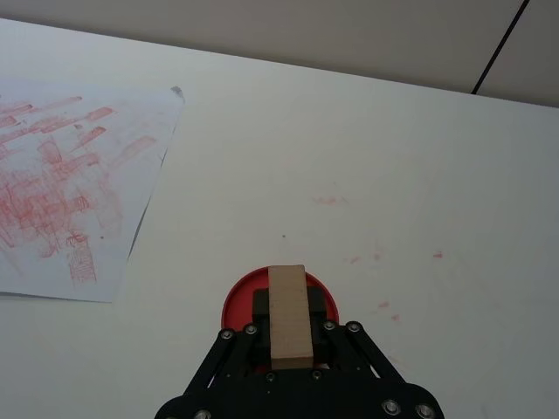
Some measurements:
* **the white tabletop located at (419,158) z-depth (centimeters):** 29
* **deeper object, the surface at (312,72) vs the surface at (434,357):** surface at (312,72)
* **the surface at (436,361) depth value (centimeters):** 20
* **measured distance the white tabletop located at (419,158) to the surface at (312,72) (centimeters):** 14
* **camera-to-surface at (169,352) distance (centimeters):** 19
